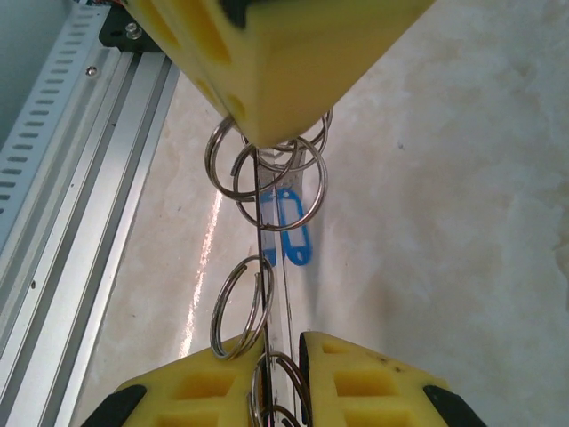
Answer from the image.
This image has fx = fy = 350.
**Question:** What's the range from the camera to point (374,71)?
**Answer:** 26.4cm.

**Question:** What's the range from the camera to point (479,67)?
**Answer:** 25.5cm.

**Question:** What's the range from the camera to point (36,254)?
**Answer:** 23.6cm.

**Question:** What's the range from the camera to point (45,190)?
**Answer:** 25.6cm.

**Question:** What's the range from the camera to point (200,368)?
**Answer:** 7.0cm.

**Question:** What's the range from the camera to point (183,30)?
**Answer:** 5.4cm.

